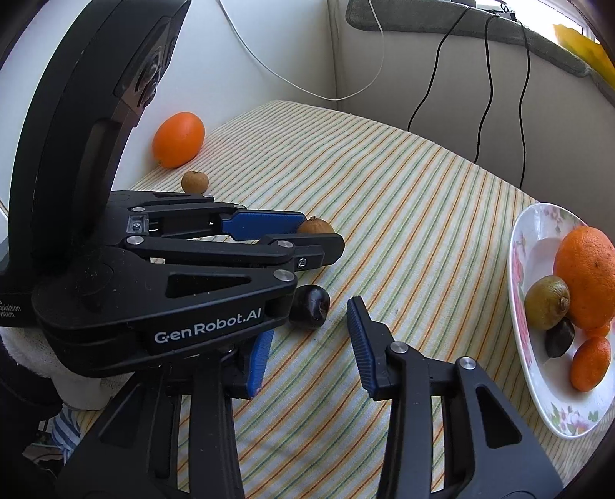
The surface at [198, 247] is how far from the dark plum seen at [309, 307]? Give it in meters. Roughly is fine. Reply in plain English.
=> The direct distance between the dark plum seen at [309, 307] and the surface at [198, 247] works out to 0.06 m.
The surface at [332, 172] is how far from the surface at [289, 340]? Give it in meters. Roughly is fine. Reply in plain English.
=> The direct distance between the surface at [289, 340] and the surface at [332, 172] works out to 0.14 m.
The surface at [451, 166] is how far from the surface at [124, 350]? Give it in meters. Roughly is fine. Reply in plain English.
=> The direct distance between the surface at [124, 350] and the surface at [451, 166] works out to 0.26 m.
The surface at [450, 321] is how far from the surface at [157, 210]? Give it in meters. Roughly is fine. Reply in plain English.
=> The direct distance between the surface at [157, 210] and the surface at [450, 321] works out to 0.17 m.
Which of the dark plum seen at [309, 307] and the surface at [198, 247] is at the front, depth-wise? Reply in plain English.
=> Depth-wise, of the dark plum seen at [309, 307] and the surface at [198, 247], the nearer is the surface at [198, 247].
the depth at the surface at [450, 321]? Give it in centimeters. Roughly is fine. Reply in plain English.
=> The range from the camera to the surface at [450, 321] is 11 cm.
